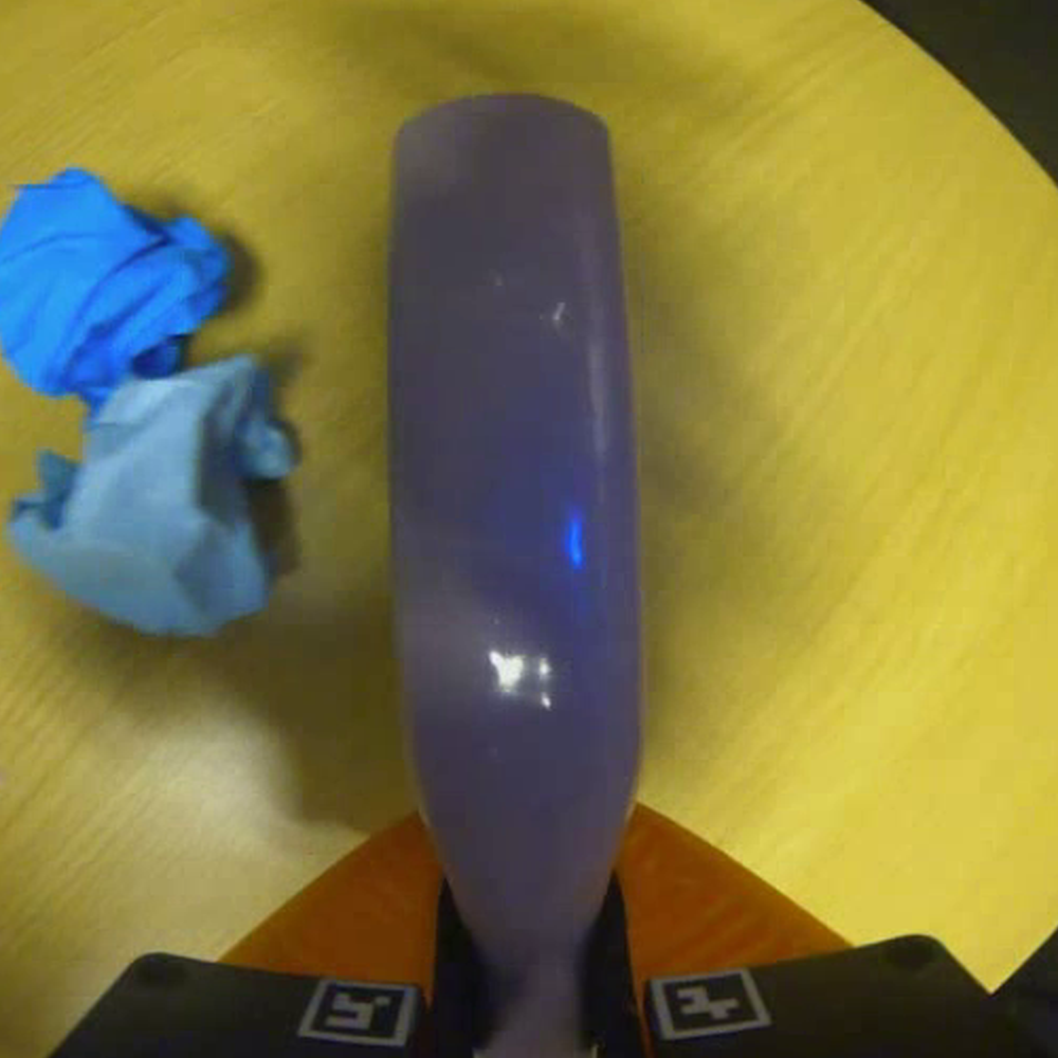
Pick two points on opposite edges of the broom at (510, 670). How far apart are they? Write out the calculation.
True span ≈ 3.6 cm
Opposite edges: (400, 675), (641, 666)
Apparent span = √((641 − 400)² + (675 − 666)²) = 241 px
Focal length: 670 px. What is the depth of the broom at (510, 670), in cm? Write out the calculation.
Depth = focal length × true span / apparent span = 670 × 3.6 / 241 = 10.0 cm
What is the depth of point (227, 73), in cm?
11.4
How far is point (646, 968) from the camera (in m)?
0.071
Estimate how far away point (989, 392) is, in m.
0.155
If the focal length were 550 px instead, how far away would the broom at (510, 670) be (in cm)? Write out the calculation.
Depth = focal length × true span / apparent span = 550 × 3.6 / 241 = 8.2 cm
